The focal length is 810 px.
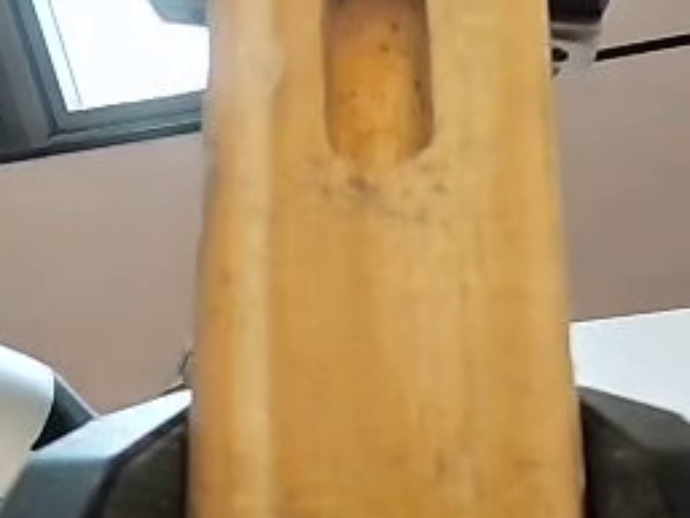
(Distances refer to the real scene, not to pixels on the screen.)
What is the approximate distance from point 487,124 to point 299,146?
2.0cm

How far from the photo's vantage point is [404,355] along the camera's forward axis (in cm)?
7.9

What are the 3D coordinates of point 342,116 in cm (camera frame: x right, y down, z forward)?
(0.0, -1.5, 9.2)

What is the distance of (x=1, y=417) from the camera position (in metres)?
0.34

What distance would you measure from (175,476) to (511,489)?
3.3 centimetres

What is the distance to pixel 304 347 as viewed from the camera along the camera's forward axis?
80mm

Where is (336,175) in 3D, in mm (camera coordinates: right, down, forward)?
(-1, -8, 87)

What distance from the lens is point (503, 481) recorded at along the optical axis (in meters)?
0.07

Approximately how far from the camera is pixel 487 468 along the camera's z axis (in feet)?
0.24

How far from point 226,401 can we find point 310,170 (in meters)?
0.03

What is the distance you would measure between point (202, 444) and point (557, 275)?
4.0cm

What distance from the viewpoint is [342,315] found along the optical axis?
8.1 centimetres

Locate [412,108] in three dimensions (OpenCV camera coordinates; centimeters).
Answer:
(0.8, -1.6, 9.2)

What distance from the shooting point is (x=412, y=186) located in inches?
3.36

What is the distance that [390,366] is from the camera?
0.258ft

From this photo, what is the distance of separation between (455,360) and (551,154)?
2.6 cm

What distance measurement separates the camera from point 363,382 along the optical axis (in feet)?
0.26
